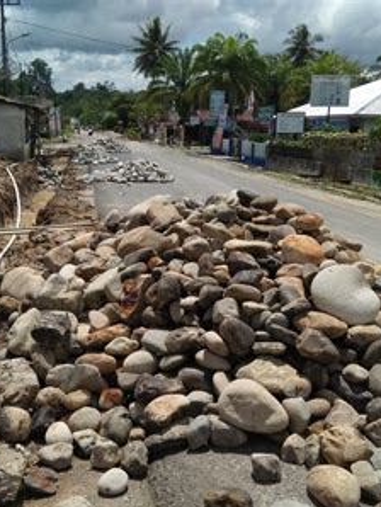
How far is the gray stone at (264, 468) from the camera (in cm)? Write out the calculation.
Edge pixels: (265, 453), (265, 484)
Physical size ~ 17.5 cm
Size in pixels = 484 - 453 = 31 px
Focal length ~ 690 px
Distance from the camera = focal length * physical size / size in pixels = 690 * 17.5 / 31 = 389.5 cm
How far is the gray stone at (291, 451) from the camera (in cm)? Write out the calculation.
Edge pixels: (293, 433), (293, 464)
Physical size ~ 18.1 cm
Size in pixels = 464 - 433 = 31 px
Distance from the camera = focal length * physical size / size in pixels = 690 * 18.1 / 31 = 402.9 cm
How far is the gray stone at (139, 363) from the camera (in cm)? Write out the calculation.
Edge pixels: (122, 362), (156, 362)
Physical size ~ 24.1 cm
Size in pixels = 156 - 122 = 34 px
Distance from the camera = focal length * physical size / size in pixels = 690 * 24.1 / 34 = 489.1 cm
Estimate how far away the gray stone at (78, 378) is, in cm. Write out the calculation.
Edge pixels: (44, 380), (104, 381)
Physical size ~ 42.0 cm
Size in pixels = sqrt((104 - 44)**2 + (381 - 380)**2) = 60 px
Distance from the camera = focal length * physical size / size in pixels = 690 * 42.0 / 60 = 483.0 cm
